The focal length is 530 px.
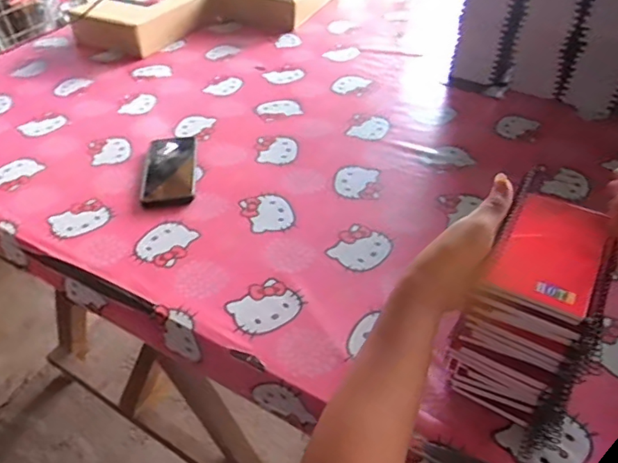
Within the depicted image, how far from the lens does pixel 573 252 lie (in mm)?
484

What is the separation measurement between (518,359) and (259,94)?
74.3 cm

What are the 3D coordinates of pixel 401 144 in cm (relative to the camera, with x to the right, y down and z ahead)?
(15.2, -14.4, 87.9)

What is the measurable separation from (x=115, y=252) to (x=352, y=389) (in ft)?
1.46

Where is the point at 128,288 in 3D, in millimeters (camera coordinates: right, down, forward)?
(-222, 70, 656)

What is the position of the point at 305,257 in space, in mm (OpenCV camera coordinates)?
(-4, 34, 687)

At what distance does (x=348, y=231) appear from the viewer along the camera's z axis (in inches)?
28.21

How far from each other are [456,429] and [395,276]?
20.7 centimetres

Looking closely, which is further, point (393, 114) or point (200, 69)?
point (200, 69)

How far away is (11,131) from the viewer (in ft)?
3.12

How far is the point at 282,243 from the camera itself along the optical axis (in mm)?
716

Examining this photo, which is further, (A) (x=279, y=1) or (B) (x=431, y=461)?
(A) (x=279, y=1)

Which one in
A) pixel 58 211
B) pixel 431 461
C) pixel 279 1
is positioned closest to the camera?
pixel 431 461

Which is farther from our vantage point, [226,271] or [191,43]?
[191,43]

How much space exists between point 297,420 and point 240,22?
1.01 metres

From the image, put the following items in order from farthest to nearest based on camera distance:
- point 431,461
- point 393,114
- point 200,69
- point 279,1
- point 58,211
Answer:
point 279,1 > point 200,69 > point 393,114 > point 58,211 > point 431,461

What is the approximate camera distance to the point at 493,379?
0.48 metres

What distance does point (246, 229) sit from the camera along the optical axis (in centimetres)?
73.4

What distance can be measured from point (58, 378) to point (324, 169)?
1.22 metres

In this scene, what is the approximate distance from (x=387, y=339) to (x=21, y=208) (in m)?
0.61

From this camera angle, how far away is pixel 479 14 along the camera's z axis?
0.95 metres

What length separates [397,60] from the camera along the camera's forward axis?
1.12 meters

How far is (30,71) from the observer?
1.15 meters
